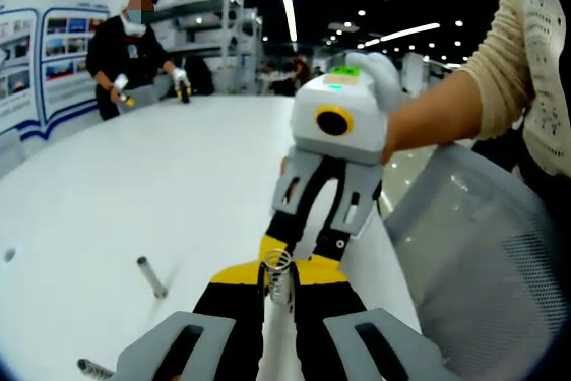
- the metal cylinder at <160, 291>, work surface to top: 5.6 cm
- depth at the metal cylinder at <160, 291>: 17.0 cm
